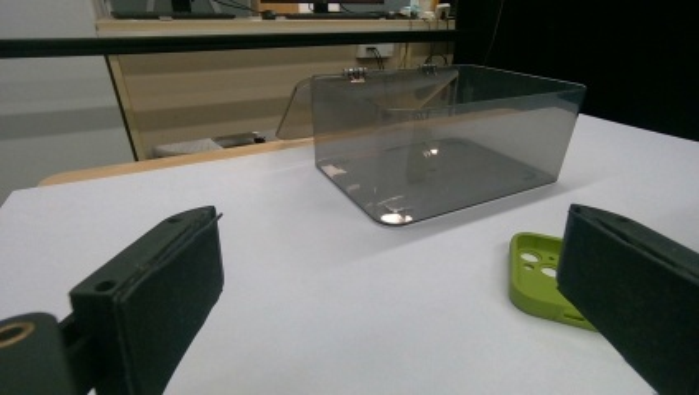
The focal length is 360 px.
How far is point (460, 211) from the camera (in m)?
0.32
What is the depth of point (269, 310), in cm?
21.6
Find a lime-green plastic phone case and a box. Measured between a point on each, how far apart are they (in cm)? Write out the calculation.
Lime-green plastic phone case: at (538, 298), depth ≈ 20.9 cm
Box: at (440, 139), depth ≈ 27.6 cm
Offset in the image plane ≈ 11.2 cm
Depth offset = 27.6 - 20.9 = 6.7 cm
Total distance = √(offset in the image plane² + depth offset²) = √(11.2² + 6.7²) = 13.1 cm
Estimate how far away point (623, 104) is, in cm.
117.6
